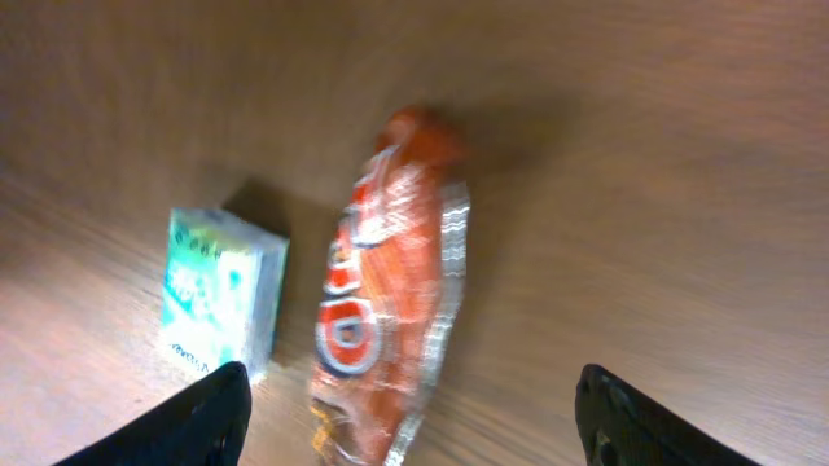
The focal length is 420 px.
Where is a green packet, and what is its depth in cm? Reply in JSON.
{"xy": [226, 254], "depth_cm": 17.1}
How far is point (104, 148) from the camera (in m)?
0.234
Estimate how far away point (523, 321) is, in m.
0.160
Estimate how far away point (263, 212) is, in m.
0.199
